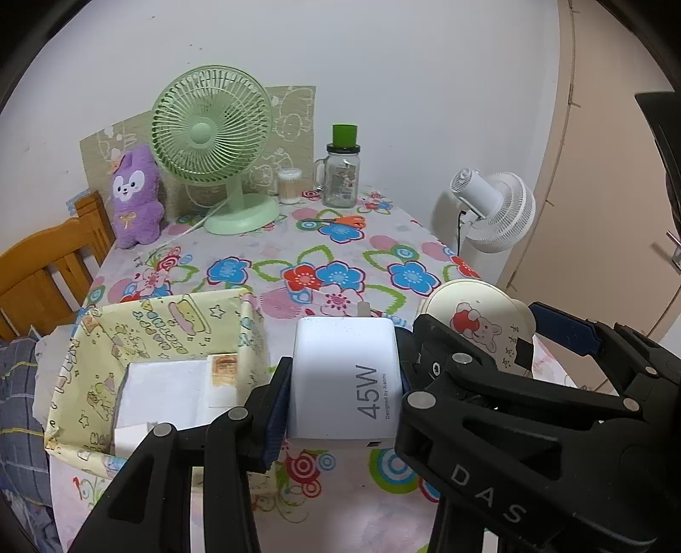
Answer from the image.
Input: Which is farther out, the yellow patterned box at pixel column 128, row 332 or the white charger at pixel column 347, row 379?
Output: That would be the yellow patterned box.
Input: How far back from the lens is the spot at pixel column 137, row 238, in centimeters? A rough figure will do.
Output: 43 cm or so.
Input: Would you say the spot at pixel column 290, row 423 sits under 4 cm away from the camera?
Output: Nope
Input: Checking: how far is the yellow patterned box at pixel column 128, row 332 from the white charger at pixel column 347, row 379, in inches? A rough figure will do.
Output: About 10 in.
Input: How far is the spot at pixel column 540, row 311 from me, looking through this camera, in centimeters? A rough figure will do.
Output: I'd estimate 13 cm.
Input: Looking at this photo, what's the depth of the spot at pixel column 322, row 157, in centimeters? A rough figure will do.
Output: Depth: 60 cm.
